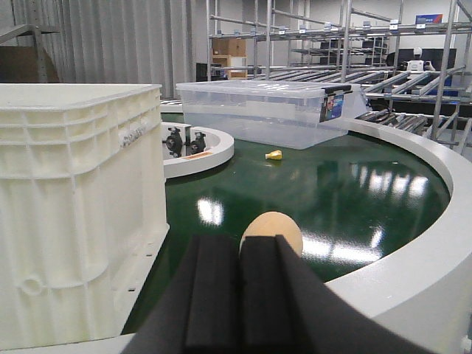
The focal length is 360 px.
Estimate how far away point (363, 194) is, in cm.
72.5
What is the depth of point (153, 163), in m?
0.504
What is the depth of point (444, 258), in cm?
39.7
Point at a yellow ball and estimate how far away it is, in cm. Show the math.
Location: (272, 228)
Edge pixels: (247, 227), (301, 236)
Span in the image = √((301 − 247)² + (236 − 227)²) = 55 px
Actual span ≈ 6.9 cm
Distance from the camera = focal length × actual span ÷ span in the image = 360 × 6.9 ÷ 55 = 45.2 cm
